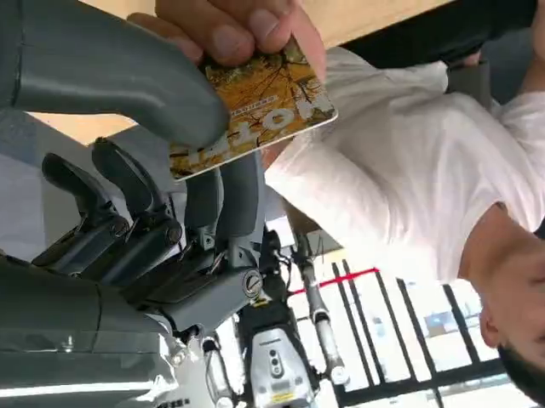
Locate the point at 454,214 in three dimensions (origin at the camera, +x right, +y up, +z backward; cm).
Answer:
(29.4, -1.7, -60.6)

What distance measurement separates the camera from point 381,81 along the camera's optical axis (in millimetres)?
701

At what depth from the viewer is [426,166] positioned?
2.001 feet

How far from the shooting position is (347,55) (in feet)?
2.265

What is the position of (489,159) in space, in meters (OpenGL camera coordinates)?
(0.362, 0.075, -0.625)

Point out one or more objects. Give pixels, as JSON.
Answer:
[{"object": "card", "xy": [255, 105]}]

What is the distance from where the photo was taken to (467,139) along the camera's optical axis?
62.5 cm

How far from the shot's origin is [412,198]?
0.600m

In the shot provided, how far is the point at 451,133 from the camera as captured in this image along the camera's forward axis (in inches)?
24.57

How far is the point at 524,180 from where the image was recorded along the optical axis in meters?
0.641

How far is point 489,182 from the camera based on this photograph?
61.8 centimetres

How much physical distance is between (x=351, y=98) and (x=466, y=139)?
214 mm

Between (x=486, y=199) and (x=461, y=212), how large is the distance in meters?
0.051

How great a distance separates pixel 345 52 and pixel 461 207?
34.6 cm
